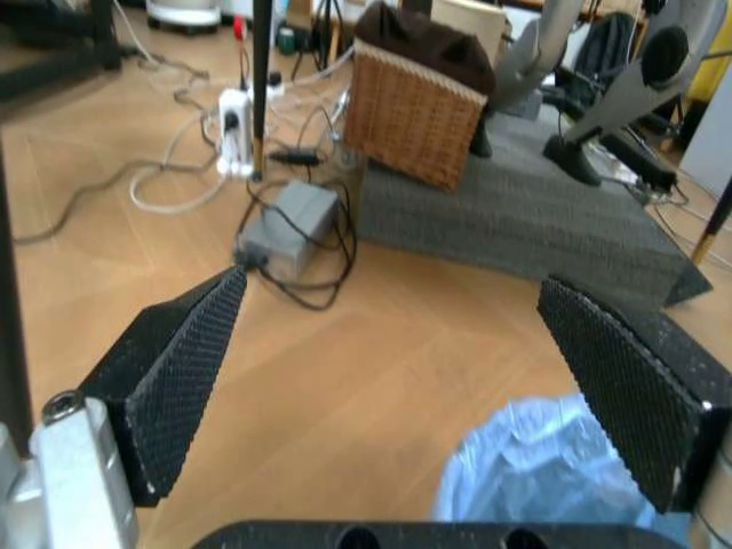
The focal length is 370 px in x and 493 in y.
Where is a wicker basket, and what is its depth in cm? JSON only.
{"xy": [413, 119], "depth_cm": 81.6}
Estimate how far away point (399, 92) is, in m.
0.794
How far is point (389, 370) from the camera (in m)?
0.634
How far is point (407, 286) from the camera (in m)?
0.794
